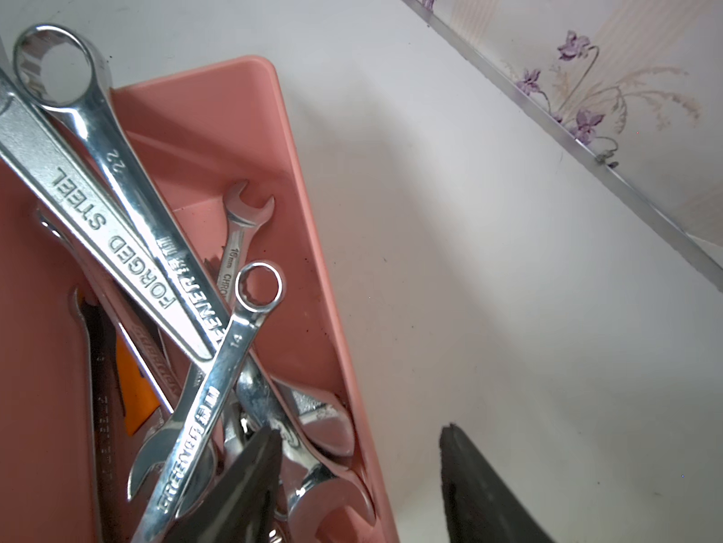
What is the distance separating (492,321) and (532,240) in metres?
0.066

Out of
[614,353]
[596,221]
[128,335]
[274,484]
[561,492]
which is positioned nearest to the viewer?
[274,484]

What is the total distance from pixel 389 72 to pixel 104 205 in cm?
23.4

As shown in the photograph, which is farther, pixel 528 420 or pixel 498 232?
pixel 498 232

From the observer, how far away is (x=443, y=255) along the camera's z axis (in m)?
0.216

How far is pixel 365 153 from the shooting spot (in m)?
0.237

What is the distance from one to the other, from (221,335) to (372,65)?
0.798ft

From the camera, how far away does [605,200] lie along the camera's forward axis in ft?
0.798

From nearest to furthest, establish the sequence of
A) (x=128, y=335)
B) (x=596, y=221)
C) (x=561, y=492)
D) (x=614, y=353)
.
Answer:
(x=128, y=335), (x=561, y=492), (x=614, y=353), (x=596, y=221)

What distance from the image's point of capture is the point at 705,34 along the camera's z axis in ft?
0.645

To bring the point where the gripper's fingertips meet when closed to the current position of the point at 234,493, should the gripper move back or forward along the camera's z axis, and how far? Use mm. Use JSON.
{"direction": "back", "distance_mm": 26}

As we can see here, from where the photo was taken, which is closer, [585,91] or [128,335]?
[128,335]

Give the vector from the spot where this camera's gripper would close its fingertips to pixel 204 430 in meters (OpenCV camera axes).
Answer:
(-0.071, 0.018, 0.043)

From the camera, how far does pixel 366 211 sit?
223mm

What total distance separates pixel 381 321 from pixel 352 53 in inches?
8.70

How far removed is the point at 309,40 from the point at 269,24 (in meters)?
0.042

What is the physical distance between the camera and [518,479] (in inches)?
7.04

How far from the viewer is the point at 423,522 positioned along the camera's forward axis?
171mm

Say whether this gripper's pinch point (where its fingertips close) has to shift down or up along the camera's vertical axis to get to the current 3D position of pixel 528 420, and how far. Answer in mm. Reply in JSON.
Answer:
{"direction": "down", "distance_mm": 34}

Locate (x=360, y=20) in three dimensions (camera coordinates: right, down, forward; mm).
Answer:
(-2, -216, 280)

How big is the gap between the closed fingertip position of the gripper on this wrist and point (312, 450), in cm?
6.7

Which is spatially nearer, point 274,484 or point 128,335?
point 274,484

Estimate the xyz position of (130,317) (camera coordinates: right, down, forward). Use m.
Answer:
(-0.122, 0.023, 0.156)

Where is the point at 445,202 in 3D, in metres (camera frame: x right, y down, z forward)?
(0.062, -0.048, 0.229)

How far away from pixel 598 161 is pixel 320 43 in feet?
0.836

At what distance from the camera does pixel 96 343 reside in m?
0.171

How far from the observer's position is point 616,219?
0.238 metres
